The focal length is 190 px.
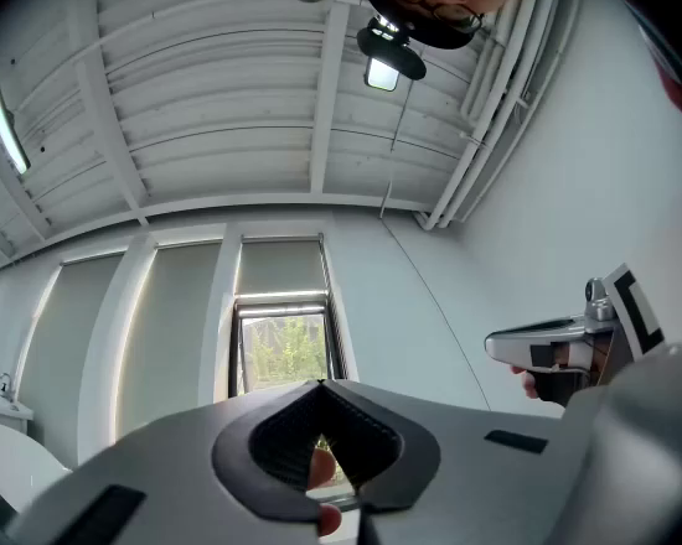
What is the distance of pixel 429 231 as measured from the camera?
1.94 m

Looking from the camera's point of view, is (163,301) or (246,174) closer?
(163,301)

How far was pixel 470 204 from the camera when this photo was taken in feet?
5.83

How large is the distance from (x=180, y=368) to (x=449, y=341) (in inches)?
70.42

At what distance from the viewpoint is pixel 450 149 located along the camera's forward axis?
1.57 meters

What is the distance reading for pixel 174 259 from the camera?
130.2 cm

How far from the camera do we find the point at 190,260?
4.358ft

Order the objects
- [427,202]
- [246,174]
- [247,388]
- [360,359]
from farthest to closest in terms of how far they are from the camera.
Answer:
[427,202], [246,174], [247,388], [360,359]

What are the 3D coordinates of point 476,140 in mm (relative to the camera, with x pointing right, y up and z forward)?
(1091, 1064, 1178)

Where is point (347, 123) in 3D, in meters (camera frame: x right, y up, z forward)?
(0.072, 1.191, 1.295)

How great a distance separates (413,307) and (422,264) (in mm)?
482

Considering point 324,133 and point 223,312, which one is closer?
point 223,312

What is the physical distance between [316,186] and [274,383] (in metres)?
1.64

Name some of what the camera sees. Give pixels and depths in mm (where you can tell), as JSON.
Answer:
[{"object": "window", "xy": [284, 348]}, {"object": "pale screen", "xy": [282, 265], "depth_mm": 1508}]

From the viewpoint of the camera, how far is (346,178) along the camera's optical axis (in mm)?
1645

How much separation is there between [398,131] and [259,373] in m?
2.28

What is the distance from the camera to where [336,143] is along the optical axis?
139.6 cm

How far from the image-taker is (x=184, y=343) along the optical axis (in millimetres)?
948
